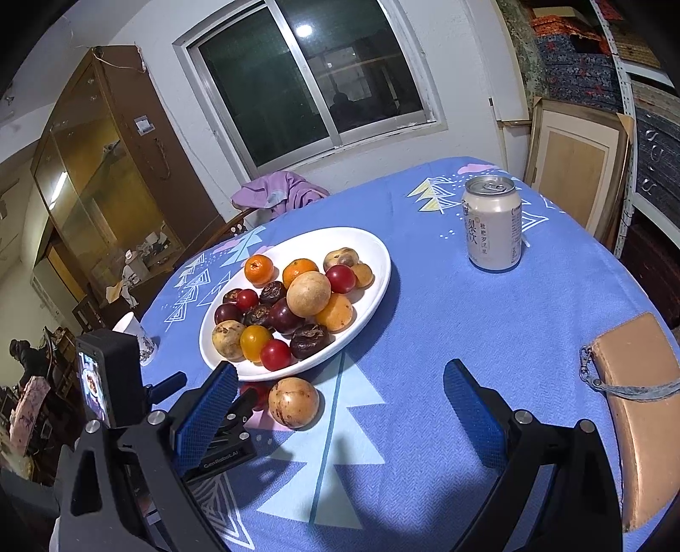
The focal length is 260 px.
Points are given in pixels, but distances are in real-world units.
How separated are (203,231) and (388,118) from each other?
1.172m

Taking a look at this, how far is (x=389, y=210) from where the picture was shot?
17.10 inches

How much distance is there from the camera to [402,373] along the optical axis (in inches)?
8.22

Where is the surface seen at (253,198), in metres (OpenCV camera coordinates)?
(-0.406, -0.421, 1.114)

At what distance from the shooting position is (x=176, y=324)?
0.435 meters

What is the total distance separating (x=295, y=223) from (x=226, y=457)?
462mm

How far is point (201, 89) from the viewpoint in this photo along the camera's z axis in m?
0.999

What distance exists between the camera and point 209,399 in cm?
8.4

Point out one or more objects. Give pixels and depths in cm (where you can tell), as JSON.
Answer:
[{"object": "drink can", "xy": [493, 223], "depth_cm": 21.1}, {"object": "strap", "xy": [639, 391]}, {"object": "tan speckled fruit", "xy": [293, 403], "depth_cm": 18.8}]

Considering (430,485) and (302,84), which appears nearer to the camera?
(430,485)

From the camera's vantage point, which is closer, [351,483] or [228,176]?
[351,483]

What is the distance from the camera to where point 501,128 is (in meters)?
0.985

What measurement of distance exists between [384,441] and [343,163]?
1340mm

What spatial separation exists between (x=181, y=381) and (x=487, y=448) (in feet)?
0.959

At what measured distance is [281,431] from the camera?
204mm

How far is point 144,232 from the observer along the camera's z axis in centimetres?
138.2

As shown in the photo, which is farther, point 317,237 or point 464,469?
point 317,237

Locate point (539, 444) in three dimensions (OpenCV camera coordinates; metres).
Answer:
(0.059, 0.046, 0.051)
